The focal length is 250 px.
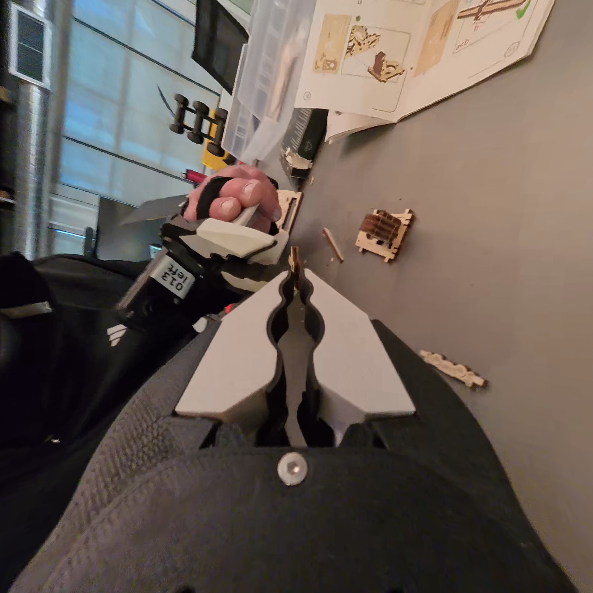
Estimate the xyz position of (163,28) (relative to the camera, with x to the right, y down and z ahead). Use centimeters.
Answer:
(-200.8, -404.3, 375.8)

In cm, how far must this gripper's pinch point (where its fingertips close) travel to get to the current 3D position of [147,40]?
567.1

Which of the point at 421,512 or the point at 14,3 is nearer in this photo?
the point at 421,512

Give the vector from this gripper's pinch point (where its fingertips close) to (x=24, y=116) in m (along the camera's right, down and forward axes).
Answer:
(-3.337, -2.196, 2.900)

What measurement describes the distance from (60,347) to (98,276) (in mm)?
128

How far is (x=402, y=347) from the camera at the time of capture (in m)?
0.084

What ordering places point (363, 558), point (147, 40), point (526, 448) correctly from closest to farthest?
point (363, 558) → point (526, 448) → point (147, 40)

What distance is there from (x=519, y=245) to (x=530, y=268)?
12 millimetres

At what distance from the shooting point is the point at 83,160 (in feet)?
12.582

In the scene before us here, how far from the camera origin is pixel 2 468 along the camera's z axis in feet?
0.656

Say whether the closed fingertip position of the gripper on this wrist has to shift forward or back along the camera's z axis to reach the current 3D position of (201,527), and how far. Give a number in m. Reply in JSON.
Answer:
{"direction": "back", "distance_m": 0.111}

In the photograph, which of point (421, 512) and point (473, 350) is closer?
point (421, 512)

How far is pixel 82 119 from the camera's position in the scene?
3.680 meters

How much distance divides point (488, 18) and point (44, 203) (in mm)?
5084

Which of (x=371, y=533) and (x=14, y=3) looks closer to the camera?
(x=371, y=533)

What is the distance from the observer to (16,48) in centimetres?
282.6

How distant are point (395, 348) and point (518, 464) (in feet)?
0.234

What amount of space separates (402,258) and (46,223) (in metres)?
5.164

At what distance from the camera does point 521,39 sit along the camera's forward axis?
124mm

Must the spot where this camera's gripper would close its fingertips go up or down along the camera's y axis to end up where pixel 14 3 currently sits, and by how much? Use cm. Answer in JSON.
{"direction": "up", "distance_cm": 316.2}

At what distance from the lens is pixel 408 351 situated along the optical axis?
82 mm

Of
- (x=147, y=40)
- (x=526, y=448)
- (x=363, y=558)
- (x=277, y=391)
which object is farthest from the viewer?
(x=147, y=40)

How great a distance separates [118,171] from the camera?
13.389ft

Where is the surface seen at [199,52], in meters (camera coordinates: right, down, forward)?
(-0.566, -1.427, 1.458)

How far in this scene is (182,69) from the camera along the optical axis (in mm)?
4006

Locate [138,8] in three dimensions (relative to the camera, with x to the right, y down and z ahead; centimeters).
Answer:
(-226.5, -413.3, 356.7)
